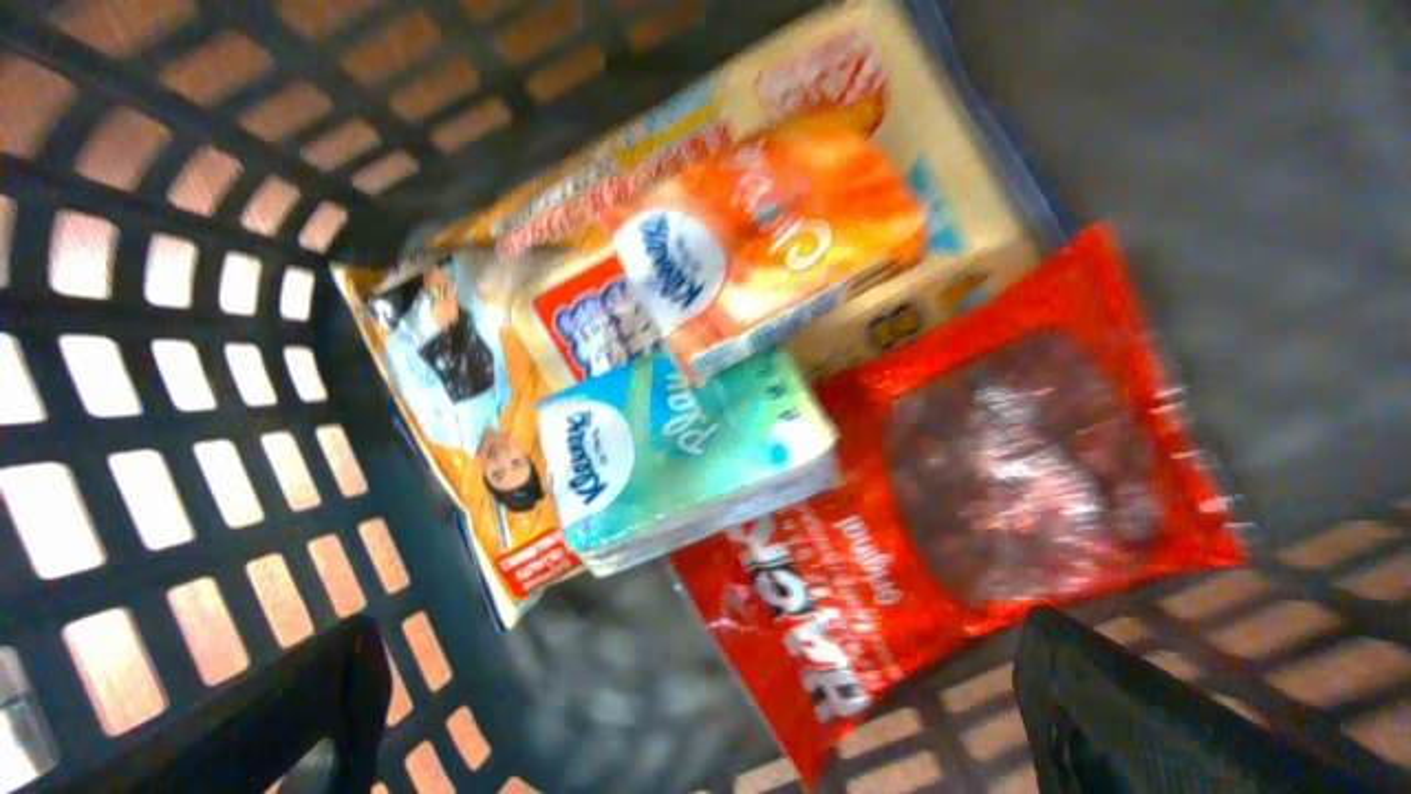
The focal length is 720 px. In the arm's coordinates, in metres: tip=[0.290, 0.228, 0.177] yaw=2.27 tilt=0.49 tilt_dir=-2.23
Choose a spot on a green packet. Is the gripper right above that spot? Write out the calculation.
Green packet: at (677, 459)
Going straight down, the gripper lands at: (743, 530)
Gap right in the picture ≈ -0.016 m
Gap up in the picture ≈ 0.020 m
Picture right, in the arm's axes = (cos(yaw), sin(yaw)) = (cos(2.27), sin(2.27)) = (-0.644, 0.765)
Picture up, in the arm's axes = (-sin(yaw), cos(yaw)) = (-0.765, -0.644)
Move = gap right × picture right + gap up × picture up = -0.016 × (-0.644, 0.765) + 0.020 × (-0.765, -0.644) = (-0.005, -0.025) m
Goal = tip + move = (0.290, 0.228) + (-0.005, -0.025) = (0.285, 0.203) m
Distance to move = √((-0.005)² + (-0.025)²) = 0.025 m
Lined up (within 0.02 m)? 0.025 ≥ 0.02, so no
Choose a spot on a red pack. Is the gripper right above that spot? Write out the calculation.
Red pack: at (1026, 497)
Going straight down, the gripper lands at: (743, 530)
Gap right in the picture ≈ 0.084 m
Gap up in the picture ≈ 0.008 m
Picture right, in the arm's axes = (cos(yaw), sin(yaw)) = (cos(2.27), sin(2.27)) = (-0.644, 0.765)
Picture up, in the arm's axes = (-sin(yaw), cos(yaw)) = (-0.765, -0.644)
Move = gap right × picture right + gap up × picture up = 0.084 × (-0.644, 0.765) + 0.008 × (-0.765, -0.644) = (-0.060, 0.059) m
Goal = tip + move = (0.290, 0.228) + (-0.060, 0.059) = (0.230, 0.287) m
Distance to move = √((-0.060)² + 0.059²) = 0.084 m
Lined up (within 0.02 m)? 0.084 ≥ 0.02, so no
